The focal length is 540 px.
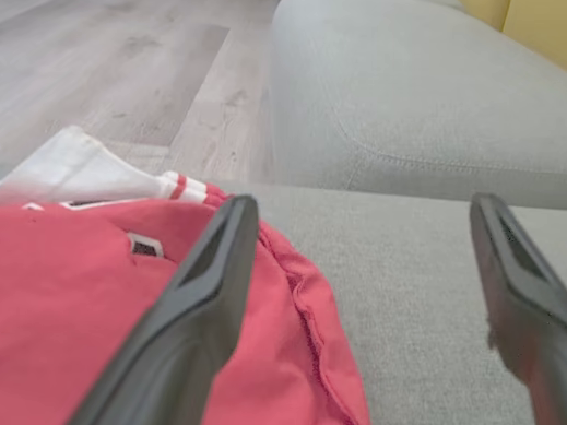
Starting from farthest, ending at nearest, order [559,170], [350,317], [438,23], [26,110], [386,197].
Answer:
[26,110] → [438,23] → [559,170] → [386,197] → [350,317]

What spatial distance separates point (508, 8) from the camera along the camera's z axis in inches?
59.81

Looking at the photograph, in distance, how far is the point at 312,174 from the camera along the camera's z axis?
63.4 centimetres

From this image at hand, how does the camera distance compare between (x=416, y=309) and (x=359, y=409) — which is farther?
(x=416, y=309)

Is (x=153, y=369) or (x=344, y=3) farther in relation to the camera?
(x=344, y=3)

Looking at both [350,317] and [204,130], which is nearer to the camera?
[350,317]

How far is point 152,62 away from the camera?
1727 millimetres

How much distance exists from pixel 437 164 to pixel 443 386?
0.37 metres

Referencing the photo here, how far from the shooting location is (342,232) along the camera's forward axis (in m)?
0.34

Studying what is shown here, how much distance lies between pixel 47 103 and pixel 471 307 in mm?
1312

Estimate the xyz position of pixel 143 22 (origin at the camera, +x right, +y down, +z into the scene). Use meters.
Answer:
(-0.546, -0.750, 2.136)

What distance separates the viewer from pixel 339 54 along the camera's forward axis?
81.3 cm

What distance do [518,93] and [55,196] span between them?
652 millimetres

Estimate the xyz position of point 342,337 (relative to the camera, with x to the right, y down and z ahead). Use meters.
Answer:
(0.024, 0.049, 0.214)

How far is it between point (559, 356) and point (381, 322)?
195 mm

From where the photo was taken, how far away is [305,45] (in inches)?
36.50

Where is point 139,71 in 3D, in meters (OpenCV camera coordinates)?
(-0.427, -0.423, 1.639)

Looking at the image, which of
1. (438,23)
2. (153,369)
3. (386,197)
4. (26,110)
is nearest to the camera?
(153,369)

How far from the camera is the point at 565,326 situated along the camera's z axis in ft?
0.23

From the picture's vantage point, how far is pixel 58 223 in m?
0.20

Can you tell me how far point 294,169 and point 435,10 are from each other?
777 millimetres

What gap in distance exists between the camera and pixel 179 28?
6.980 feet

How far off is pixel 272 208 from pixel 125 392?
298mm
